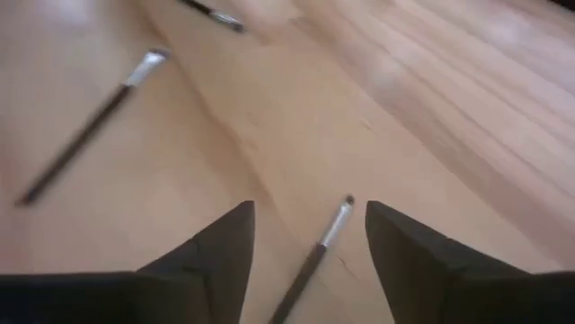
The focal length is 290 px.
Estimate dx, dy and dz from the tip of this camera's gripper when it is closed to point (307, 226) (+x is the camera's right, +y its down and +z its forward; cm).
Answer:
(0.2, 1.7, 5.6)

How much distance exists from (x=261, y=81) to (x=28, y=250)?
180 millimetres

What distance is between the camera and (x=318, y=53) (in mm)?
254

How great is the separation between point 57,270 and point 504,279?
0.186 meters

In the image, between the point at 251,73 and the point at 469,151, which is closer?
the point at 469,151

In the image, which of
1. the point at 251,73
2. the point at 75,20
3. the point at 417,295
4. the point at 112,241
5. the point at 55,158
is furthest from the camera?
the point at 75,20

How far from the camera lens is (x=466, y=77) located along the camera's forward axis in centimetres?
24.1

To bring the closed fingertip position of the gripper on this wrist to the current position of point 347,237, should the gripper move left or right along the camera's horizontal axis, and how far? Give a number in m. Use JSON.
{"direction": "right", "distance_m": 0.024}

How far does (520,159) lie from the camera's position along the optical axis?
195mm

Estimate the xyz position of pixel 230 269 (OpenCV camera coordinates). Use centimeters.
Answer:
(-1.4, 2.6, 7.2)

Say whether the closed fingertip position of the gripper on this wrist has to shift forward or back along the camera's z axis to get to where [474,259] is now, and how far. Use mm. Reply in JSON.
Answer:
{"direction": "back", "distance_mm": 44}

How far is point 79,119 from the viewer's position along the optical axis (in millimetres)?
206

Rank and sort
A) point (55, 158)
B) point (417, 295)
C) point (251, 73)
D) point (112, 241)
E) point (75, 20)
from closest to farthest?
point (417, 295) < point (112, 241) < point (55, 158) < point (251, 73) < point (75, 20)

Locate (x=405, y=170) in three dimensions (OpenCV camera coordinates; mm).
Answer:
(78, 5, 187)

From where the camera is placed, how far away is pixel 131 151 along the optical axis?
0.191 metres

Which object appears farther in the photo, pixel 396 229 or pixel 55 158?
pixel 55 158

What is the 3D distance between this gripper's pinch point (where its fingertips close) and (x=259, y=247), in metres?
0.061

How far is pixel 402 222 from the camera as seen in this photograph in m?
0.086

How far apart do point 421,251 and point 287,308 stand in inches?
3.58

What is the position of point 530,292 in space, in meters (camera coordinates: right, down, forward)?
(0.038, 0.020, 0.044)

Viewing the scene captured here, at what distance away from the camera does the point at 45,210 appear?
0.167 meters

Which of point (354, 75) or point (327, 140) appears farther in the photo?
point (354, 75)

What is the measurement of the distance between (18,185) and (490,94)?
336 millimetres

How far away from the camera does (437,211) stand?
172 mm

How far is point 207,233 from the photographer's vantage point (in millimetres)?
75

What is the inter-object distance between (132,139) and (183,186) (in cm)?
5.5

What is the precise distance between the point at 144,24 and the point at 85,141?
139 millimetres
